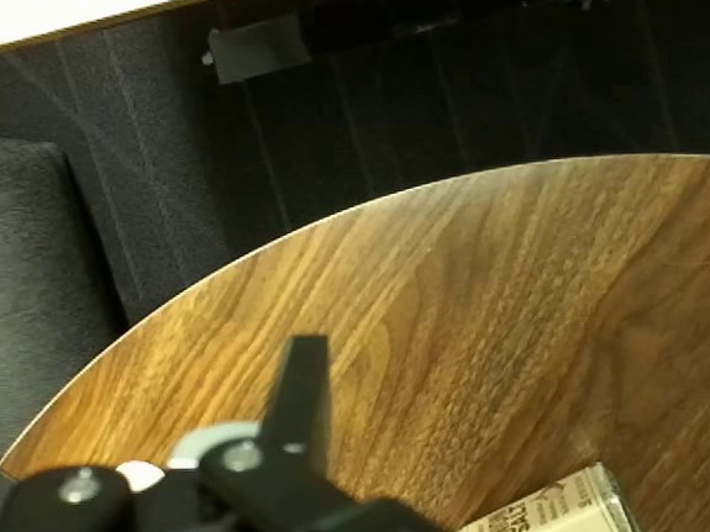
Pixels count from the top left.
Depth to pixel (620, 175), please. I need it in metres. Approximately 0.387 m.
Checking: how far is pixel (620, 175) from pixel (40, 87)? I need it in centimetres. Approximately 129.0 cm.
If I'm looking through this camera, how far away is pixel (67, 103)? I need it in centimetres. Approximately 148.7 cm.
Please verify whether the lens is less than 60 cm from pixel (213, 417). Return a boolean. True
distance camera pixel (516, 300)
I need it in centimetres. Approximately 40.0 cm.
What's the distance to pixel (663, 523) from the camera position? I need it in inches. Approximately 16.1 in.
